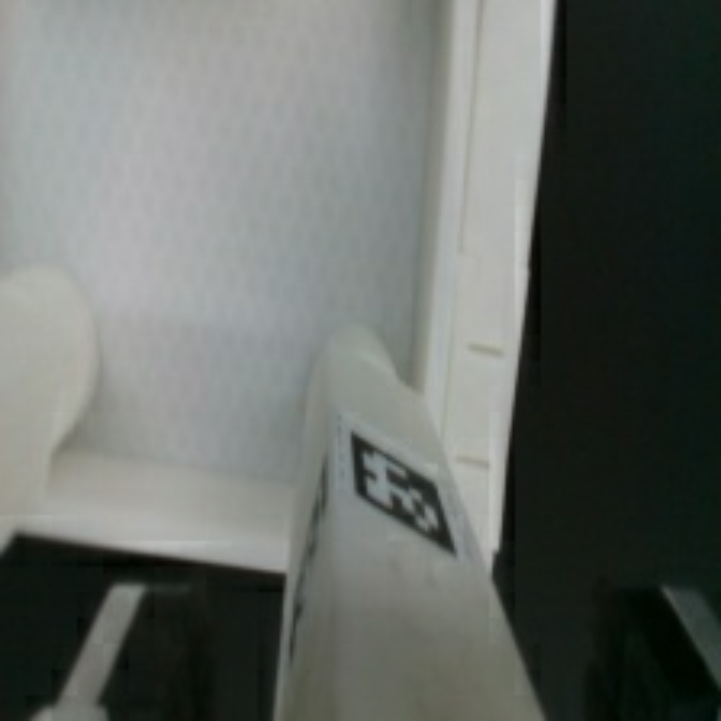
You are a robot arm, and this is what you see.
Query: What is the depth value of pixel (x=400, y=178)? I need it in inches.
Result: 6.8 inches
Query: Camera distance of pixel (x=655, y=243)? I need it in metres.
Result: 0.185 metres
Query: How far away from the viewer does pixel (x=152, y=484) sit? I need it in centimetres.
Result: 16.6 centimetres
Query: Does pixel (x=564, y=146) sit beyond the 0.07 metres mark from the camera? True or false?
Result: true
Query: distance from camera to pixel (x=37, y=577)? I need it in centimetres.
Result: 18.1 centimetres
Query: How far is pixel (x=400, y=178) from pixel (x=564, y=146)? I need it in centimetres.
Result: 5.8 centimetres
